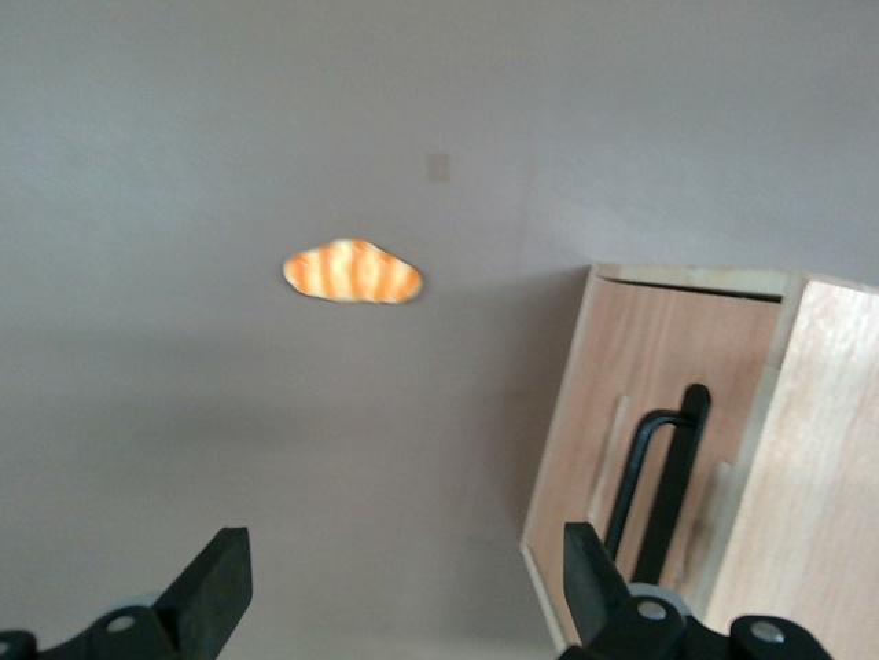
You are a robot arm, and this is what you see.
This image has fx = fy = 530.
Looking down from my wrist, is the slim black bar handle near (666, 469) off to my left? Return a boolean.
false

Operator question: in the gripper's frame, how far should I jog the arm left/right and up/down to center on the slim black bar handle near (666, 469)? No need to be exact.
You'd move 16 cm to the right and 6 cm down.

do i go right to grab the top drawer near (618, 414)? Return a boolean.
true

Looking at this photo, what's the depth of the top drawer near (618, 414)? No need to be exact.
44 cm or so.

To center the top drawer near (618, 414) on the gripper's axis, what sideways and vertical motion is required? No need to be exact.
The alignment correction needed for the top drawer near (618, 414) in the gripper's frame is 16 cm to the right and 6 cm down.

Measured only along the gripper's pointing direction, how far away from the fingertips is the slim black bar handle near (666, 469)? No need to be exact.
18 cm more.

